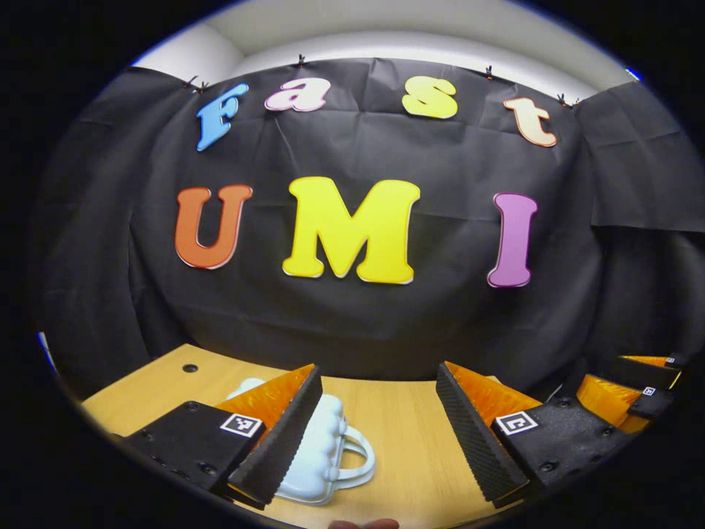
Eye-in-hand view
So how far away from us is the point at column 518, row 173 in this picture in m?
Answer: Its depth is about 0.499 metres.
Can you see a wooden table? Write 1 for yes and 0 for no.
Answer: 1
